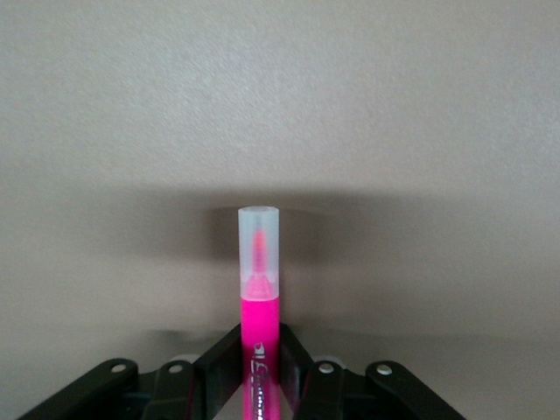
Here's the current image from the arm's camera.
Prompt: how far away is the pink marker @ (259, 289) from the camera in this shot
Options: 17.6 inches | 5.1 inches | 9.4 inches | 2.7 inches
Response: 5.1 inches

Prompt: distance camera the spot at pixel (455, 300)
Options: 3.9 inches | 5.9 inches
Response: 5.9 inches

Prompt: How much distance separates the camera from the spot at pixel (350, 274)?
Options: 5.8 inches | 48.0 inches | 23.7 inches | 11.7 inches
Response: 5.8 inches

